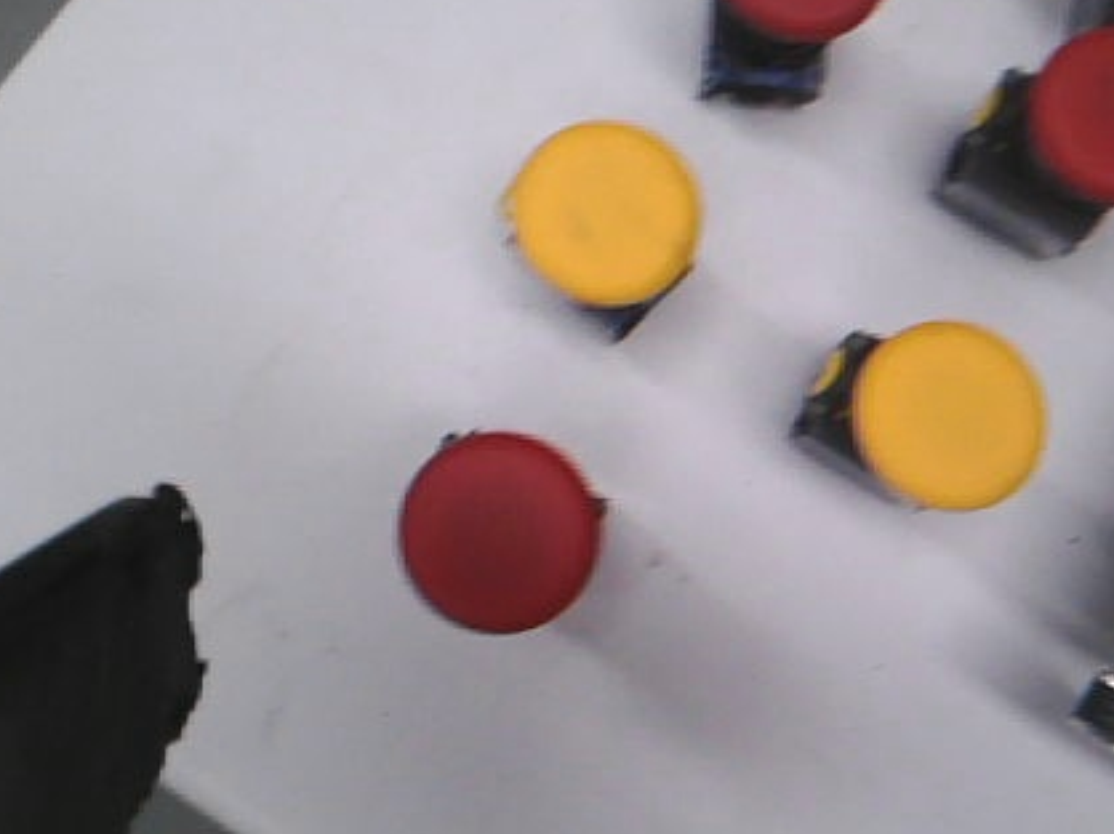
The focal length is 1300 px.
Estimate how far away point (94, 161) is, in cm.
32.3
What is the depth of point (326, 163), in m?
0.33
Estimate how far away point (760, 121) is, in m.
0.34
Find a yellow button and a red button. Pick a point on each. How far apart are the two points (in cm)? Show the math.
Yellow button: pixel (600, 203), depth: about 25.8 cm
Red button: pixel (502, 518), depth: about 24.8 cm
Difference in the image plane: about 6.3 cm
Depth difference = 25.8 - 24.8 = 1.0 cm
Total distance = sqrt(difference in the image plane^2 + depth difference^2) = sqrt(6.3^2 + 1.0^2) = 6.4 cm
